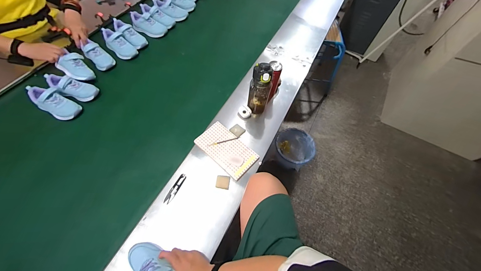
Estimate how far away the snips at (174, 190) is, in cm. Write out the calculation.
Edge pixels: (184, 174), (165, 203)
Physical size across the line of sight ~ 11.2 cm
Size in pixels = sqrt((184 - 165)**2 + (203 - 174)**2) = 35 px
Focal length ~ 210 px
Depth = focal length * physical size / size in pixels = 210 * 11.2 / 35 = 67.2 cm
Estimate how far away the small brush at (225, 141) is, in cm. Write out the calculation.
Edge pixels: (208, 145), (238, 138)
Physical size across the line of sight ~ 11.4 cm
Size in pixels = sqrt((238 - 208)**2 + (145 - 138)**2) = 31 px
Depth = focal length * physical size / size in pixels = 210 * 11.4 / 31 = 77.2 cm
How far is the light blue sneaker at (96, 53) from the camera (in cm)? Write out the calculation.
Edge pixels: (87, 39), (114, 66)
Physical size across the line of sight ~ 16.7 cm
Size in pixels = sqrt((114 - 87)**2 + (66 - 39)**2) = 38 px
Depth = focal length * physical size / size in pixels = 210 * 16.7 / 38 = 92.3 cm
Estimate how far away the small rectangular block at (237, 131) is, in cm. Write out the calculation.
Edge pixels: (232, 126), (242, 134)
Physical size across the line of sight ~ 4.7 cm
Size in pixels = sqrt((242 - 232)**2 + (134 - 126)**2) = 13 px
Depth = focal length * physical size / size in pixels = 210 * 4.7 / 13 = 75.9 cm
